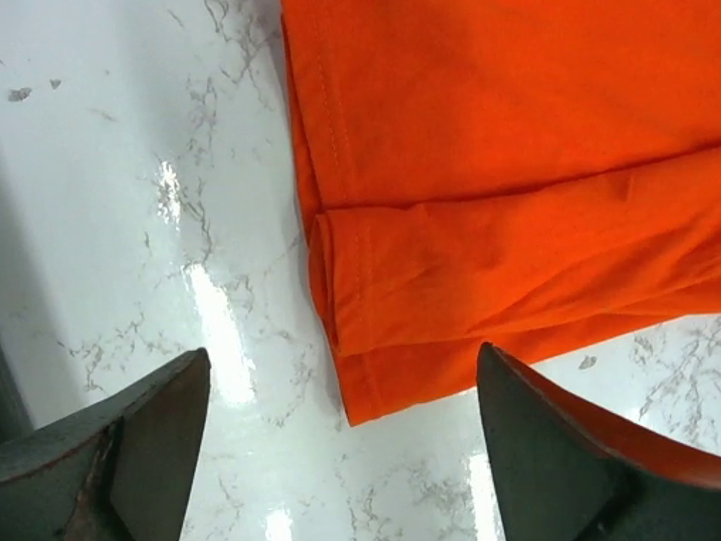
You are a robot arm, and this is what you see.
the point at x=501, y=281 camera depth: 26.5 centimeters
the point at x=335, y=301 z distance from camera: 25.4 centimeters
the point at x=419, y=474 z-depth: 31.2 centimeters
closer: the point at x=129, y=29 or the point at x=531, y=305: The point at x=129, y=29
